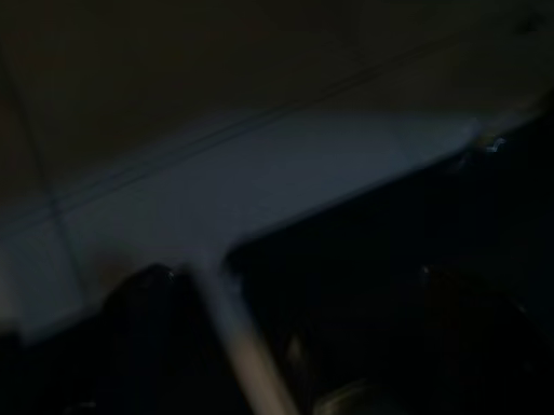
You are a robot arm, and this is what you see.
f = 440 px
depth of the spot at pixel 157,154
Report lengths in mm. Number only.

852

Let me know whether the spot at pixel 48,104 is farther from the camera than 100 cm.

No

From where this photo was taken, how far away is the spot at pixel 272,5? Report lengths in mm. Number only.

905

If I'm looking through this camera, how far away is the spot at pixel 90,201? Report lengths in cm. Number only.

83.5

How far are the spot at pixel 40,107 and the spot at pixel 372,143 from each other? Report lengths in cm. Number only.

65.9

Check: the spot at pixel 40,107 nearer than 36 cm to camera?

No

